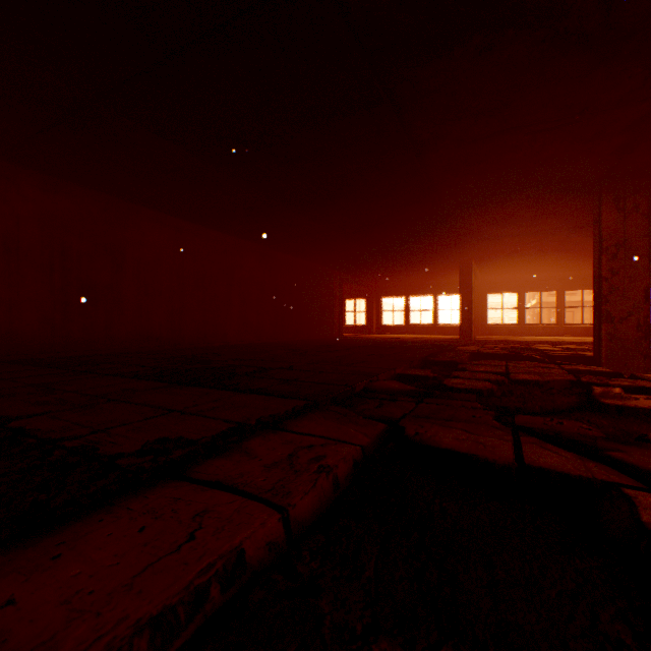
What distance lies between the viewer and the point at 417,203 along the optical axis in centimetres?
586

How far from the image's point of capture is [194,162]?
436 centimetres

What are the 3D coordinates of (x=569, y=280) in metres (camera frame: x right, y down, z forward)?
(10.02, -1.86, 13.39)

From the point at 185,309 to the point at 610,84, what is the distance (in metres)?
7.00

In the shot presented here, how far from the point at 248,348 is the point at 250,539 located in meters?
5.99

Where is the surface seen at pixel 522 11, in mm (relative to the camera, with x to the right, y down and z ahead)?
(1370, -2184, 2266)

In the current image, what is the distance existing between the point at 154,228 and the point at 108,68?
146 inches

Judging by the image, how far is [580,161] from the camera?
444 centimetres

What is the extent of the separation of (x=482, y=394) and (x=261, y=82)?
3.32 m

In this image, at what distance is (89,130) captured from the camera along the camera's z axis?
12.0 feet

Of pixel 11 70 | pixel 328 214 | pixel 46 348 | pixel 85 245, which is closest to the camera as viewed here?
pixel 11 70

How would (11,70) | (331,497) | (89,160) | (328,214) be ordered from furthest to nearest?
(328,214) → (89,160) → (11,70) → (331,497)

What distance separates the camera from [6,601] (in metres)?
0.58

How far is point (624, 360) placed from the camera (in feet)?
16.3

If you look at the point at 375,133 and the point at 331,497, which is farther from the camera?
the point at 375,133

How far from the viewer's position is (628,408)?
222 cm

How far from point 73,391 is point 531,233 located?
9172mm

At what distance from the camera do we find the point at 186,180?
16.1ft

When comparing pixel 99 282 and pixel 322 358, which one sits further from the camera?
pixel 99 282

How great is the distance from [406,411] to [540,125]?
3748mm

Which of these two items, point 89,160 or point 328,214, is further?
point 328,214

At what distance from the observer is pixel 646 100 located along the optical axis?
3.24 m

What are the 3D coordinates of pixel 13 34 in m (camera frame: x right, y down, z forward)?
(-2.34, -2.19, 2.44)
